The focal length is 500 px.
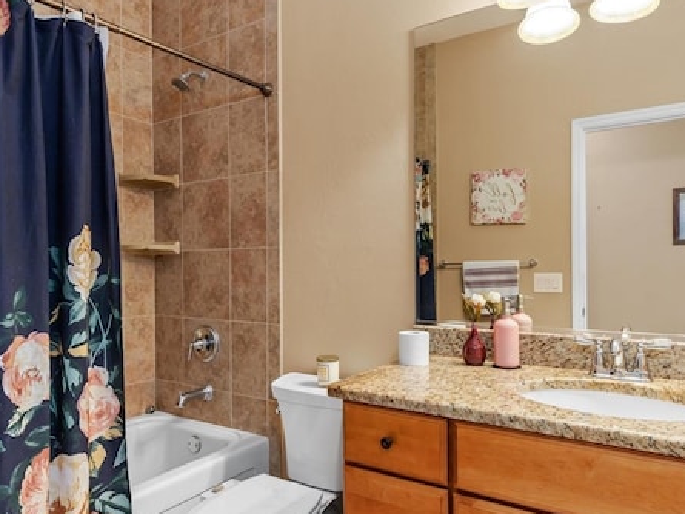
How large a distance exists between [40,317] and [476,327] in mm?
1262

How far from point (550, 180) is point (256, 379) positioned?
1407 mm

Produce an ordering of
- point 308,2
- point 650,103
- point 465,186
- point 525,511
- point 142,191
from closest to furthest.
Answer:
point 525,511, point 650,103, point 465,186, point 308,2, point 142,191

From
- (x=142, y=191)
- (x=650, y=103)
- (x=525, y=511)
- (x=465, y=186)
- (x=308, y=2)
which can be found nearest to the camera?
(x=525, y=511)

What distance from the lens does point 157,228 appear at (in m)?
2.53

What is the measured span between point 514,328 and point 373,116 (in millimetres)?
911

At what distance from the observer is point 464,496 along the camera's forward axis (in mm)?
1127

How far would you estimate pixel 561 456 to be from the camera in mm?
1004

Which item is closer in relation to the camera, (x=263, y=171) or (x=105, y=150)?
(x=105, y=150)

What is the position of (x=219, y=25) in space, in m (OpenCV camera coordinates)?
(-0.56, -1.06, 2.30)

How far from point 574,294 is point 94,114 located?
1.54m

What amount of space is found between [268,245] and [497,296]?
974 mm

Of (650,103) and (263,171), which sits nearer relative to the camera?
(650,103)

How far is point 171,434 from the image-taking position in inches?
91.5

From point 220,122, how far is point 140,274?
0.85 metres

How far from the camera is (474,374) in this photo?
1432 mm

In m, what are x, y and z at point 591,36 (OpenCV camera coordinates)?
(0.73, -0.64, 1.45)

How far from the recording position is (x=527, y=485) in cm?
104

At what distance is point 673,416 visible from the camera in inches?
46.3

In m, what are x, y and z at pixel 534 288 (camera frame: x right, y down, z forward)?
(0.60, 0.10, 1.53)

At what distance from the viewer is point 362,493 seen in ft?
4.21

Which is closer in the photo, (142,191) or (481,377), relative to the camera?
(481,377)

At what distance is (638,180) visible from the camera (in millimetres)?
1384
